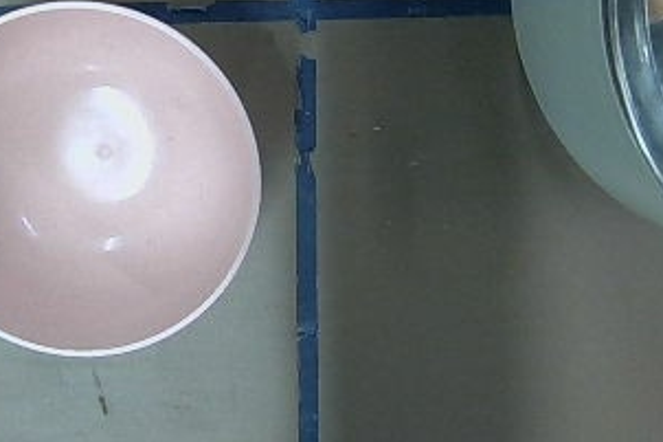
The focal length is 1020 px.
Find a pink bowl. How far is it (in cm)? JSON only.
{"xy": [80, 157], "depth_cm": 47.2}
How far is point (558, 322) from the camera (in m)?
0.489
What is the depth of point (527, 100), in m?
0.470
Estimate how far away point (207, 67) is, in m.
0.413
